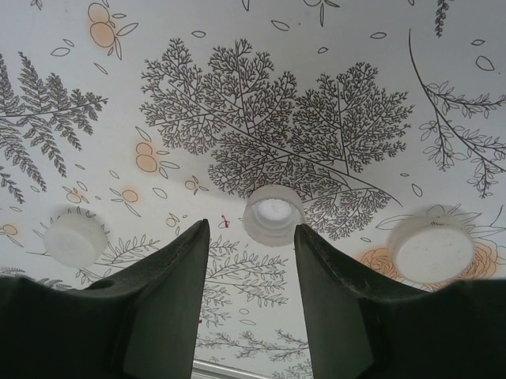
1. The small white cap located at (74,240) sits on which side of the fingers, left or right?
left
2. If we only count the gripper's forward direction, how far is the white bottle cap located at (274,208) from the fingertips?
Still 1.2 centimetres.
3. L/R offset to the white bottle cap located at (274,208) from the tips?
From here, 1.2 centimetres to the right.
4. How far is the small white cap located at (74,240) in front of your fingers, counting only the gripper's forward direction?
About 0.6 centimetres along the axis.
